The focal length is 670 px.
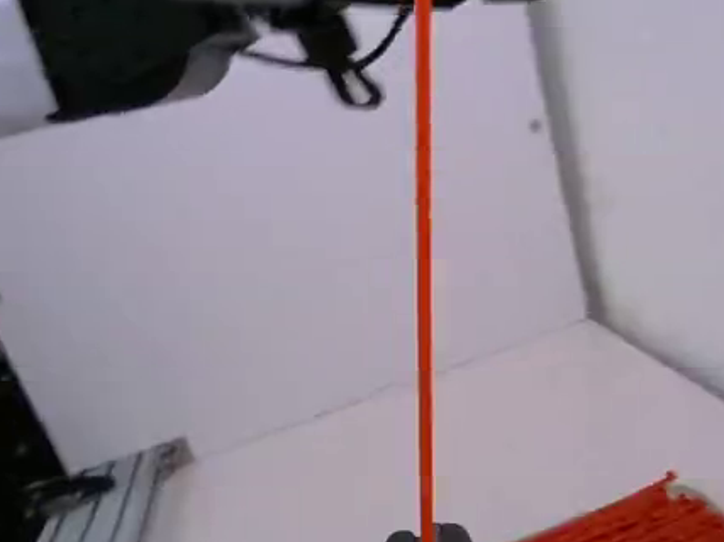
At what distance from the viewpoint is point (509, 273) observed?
3.137ft

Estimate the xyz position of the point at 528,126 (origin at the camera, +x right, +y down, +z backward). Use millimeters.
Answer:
(230, -199, -917)

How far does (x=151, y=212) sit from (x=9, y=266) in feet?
0.597

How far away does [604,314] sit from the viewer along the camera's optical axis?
0.986m

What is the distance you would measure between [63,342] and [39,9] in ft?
2.220

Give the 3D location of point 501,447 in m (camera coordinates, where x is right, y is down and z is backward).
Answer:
(0.159, 0.203, -0.740)

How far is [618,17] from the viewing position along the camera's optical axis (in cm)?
74.1

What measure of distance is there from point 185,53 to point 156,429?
740mm

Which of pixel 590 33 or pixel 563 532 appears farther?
pixel 590 33

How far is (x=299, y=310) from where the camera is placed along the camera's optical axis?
3.014 ft

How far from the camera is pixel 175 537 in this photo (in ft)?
2.517

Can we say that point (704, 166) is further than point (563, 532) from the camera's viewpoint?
Yes

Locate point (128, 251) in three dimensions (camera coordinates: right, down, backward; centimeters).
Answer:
(-29.2, -2.3, -87.0)

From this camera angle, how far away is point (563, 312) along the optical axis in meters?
0.983

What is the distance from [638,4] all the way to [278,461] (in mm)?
686

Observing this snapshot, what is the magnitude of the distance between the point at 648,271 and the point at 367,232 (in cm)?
37.2

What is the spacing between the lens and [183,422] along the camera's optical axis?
0.928 m

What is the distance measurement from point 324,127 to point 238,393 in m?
0.378

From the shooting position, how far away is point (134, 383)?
0.906 metres

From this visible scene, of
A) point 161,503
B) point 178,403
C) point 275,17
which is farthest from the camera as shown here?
point 178,403

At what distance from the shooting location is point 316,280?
0.914 metres

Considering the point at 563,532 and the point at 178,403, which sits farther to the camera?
the point at 178,403

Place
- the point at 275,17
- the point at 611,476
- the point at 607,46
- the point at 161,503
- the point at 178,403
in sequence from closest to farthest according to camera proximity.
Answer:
the point at 275,17 < the point at 611,476 < the point at 607,46 < the point at 161,503 < the point at 178,403
